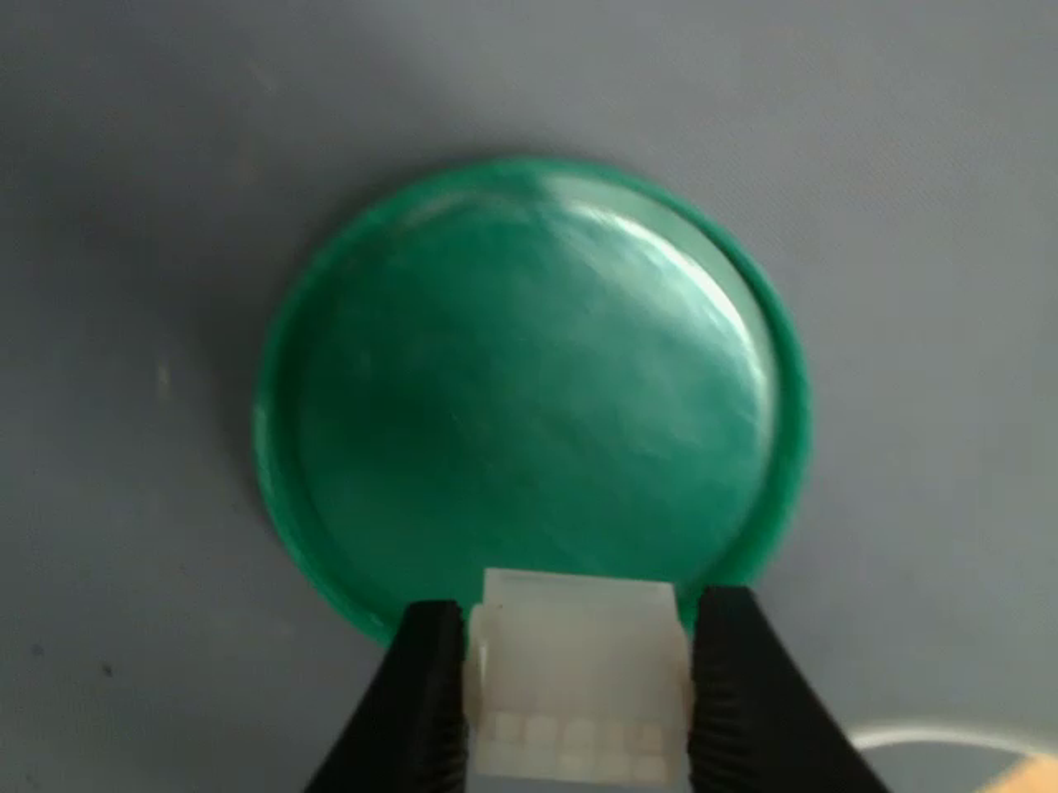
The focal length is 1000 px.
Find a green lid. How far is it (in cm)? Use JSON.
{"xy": [529, 398], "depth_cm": 15.9}
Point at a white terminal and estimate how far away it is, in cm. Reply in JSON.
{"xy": [577, 674], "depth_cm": 11.5}
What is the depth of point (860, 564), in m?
0.175
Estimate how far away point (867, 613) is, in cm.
17.9
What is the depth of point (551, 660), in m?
0.116
